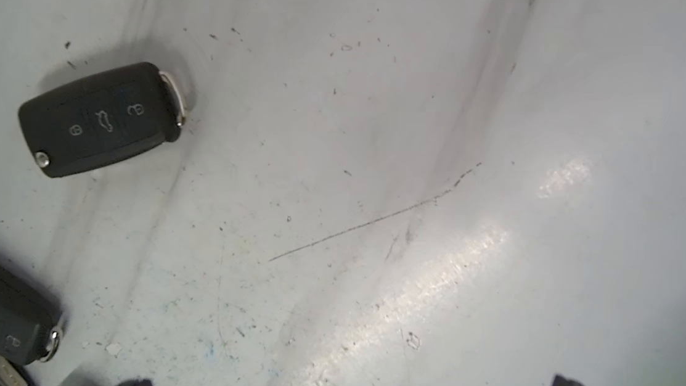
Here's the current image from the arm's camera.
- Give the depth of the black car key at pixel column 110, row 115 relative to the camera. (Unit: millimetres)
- Maybe 163 mm.
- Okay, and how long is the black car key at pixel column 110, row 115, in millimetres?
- Somewhere around 65 mm.
